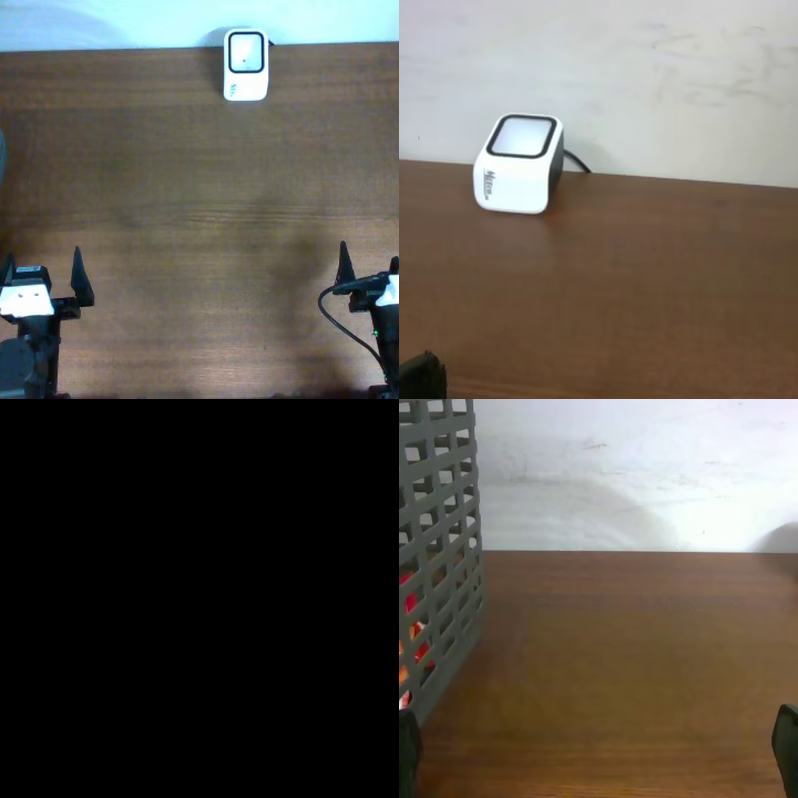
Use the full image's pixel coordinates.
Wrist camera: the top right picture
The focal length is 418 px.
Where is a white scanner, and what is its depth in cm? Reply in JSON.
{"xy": [520, 162], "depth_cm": 48.7}
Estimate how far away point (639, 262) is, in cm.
43.2
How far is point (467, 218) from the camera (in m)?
0.489
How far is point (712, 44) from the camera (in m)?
0.553
